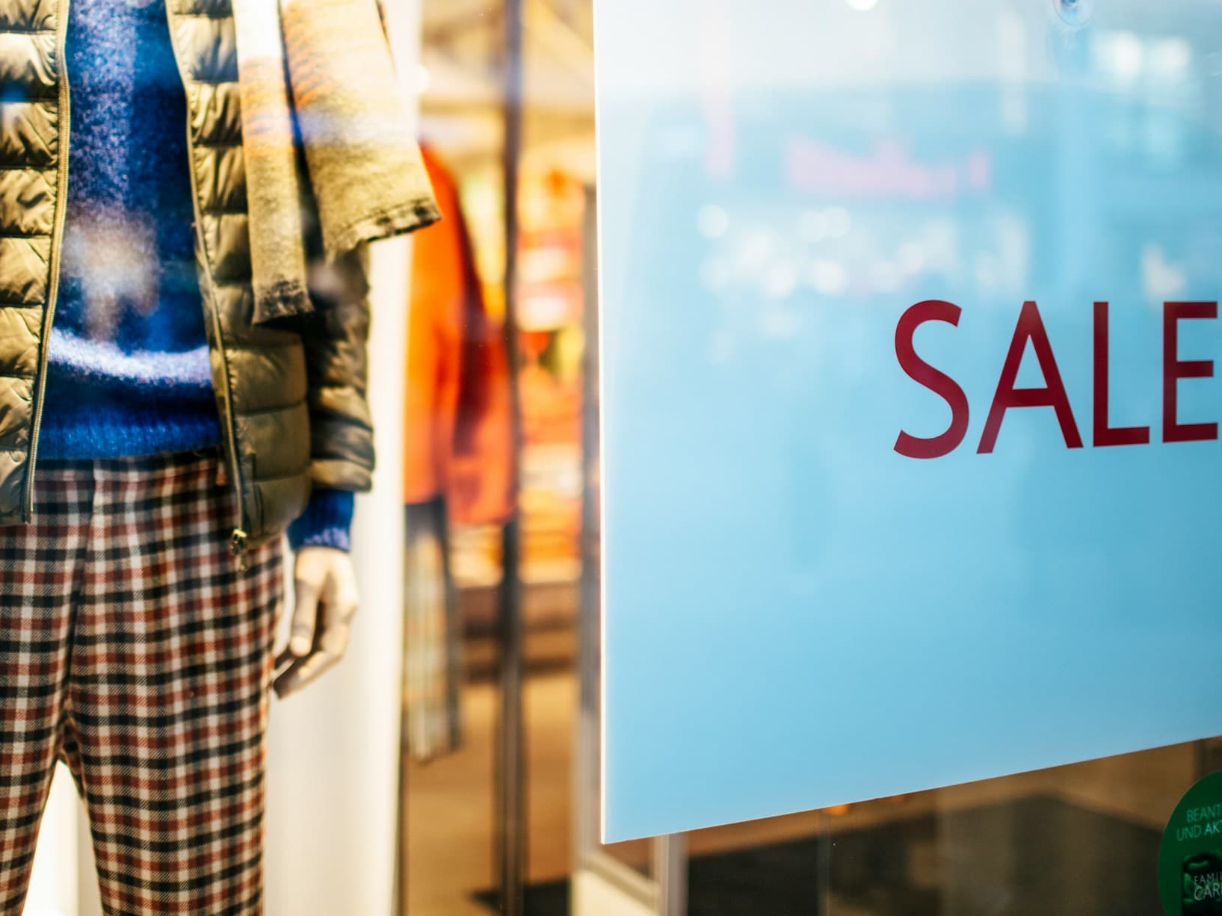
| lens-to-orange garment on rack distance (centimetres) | 236 |
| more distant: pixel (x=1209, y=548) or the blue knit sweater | pixel (x=1209, y=548) |
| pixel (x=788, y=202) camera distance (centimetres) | 169 |
